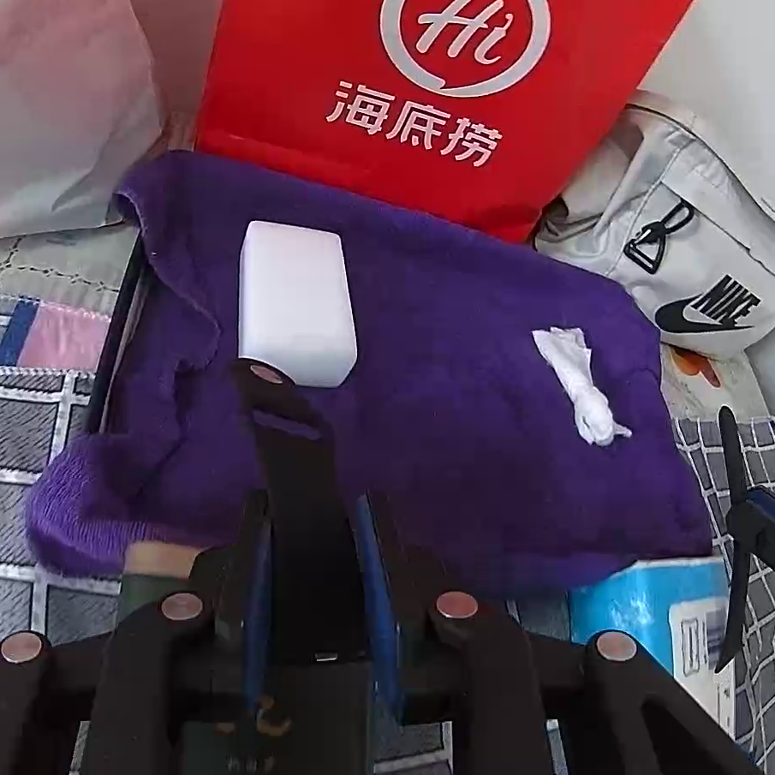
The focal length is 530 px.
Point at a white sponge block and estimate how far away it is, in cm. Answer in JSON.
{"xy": [297, 328], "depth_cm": 23.2}
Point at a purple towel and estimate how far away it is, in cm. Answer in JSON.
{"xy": [450, 417], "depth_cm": 26.8}
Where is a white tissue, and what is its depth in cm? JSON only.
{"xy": [563, 351], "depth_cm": 32.0}
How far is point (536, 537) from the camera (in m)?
0.245
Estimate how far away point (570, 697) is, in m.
0.059
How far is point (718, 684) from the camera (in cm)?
17.1
